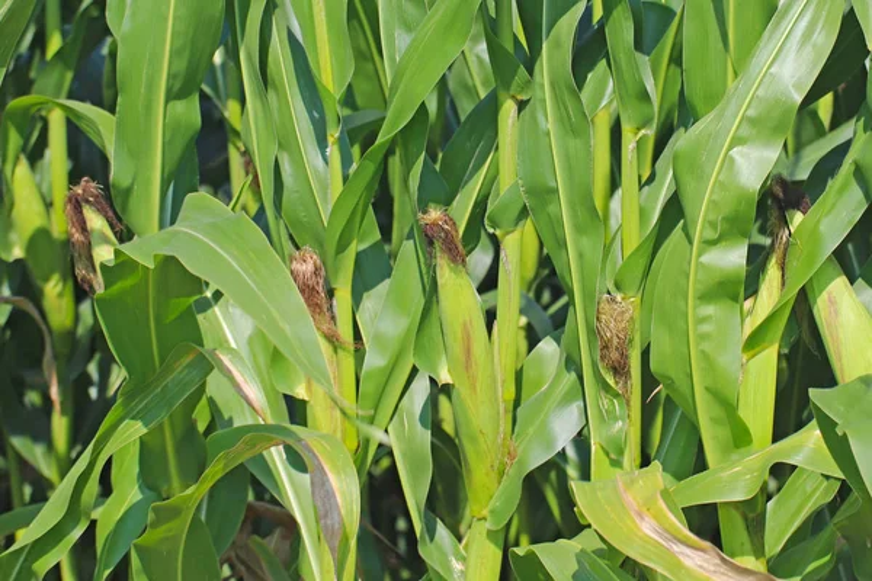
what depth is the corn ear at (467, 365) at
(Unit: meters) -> 1.46
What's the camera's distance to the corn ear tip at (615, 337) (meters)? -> 1.45
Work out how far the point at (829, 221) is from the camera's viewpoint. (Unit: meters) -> 1.43
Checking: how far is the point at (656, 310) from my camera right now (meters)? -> 1.47
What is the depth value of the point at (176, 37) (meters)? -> 1.49
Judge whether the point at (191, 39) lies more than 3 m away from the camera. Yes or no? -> No.
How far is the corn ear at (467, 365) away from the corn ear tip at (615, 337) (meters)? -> 0.13
